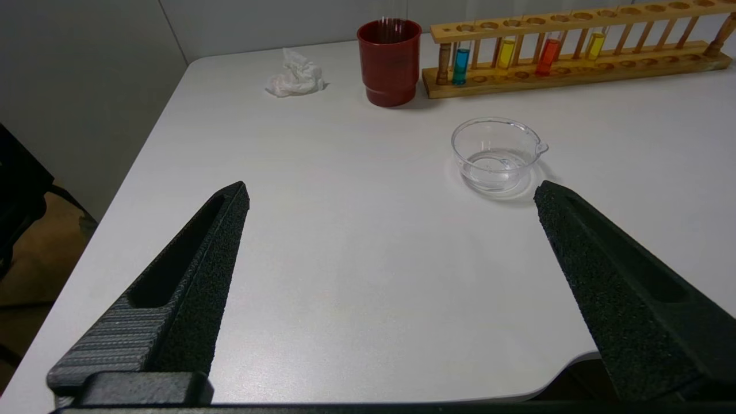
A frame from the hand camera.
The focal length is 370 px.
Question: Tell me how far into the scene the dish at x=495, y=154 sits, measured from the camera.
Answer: Approximately 41.3 cm

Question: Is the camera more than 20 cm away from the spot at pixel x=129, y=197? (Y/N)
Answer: Y

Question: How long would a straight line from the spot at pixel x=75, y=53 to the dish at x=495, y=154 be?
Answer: Approximately 74.8 cm

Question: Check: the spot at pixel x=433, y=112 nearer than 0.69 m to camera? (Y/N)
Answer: Y

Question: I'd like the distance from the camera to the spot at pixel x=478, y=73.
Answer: Approximately 51.0 cm

